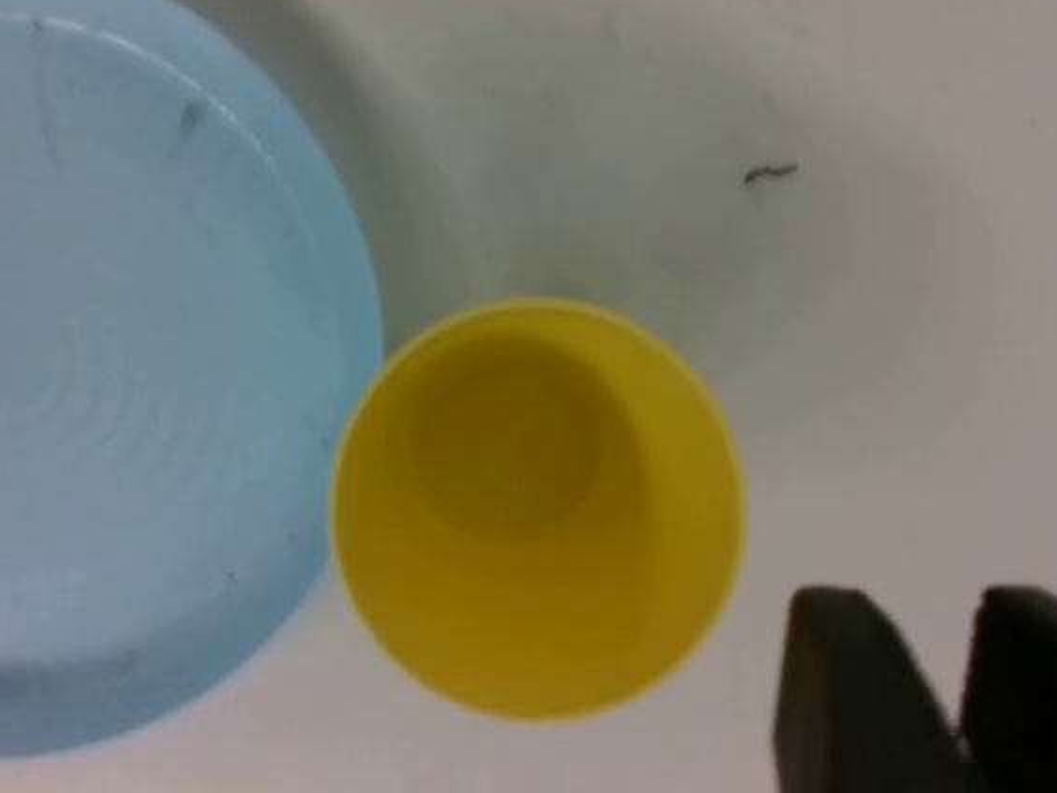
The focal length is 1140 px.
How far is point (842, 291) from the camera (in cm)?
30.8
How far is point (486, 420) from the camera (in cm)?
29.6
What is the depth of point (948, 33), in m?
0.307
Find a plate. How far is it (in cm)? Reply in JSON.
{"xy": [82, 340], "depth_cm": 29.0}
